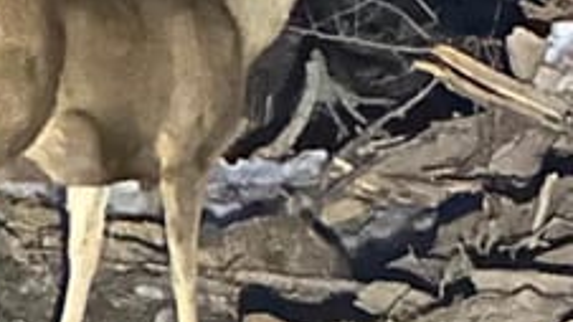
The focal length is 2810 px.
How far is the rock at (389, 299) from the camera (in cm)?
700.8
